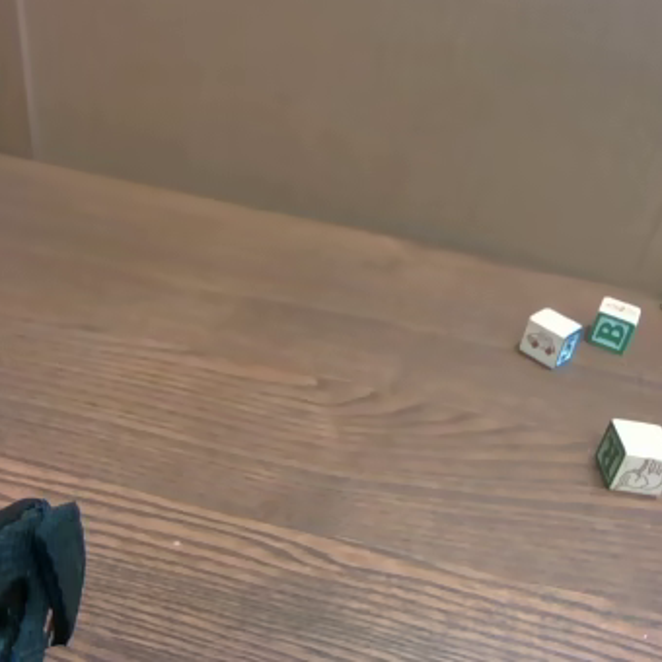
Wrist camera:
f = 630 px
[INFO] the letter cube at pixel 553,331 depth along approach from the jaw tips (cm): 32.6
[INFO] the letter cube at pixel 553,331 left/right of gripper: right
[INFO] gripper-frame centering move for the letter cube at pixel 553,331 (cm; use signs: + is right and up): (12.8, -13.7)
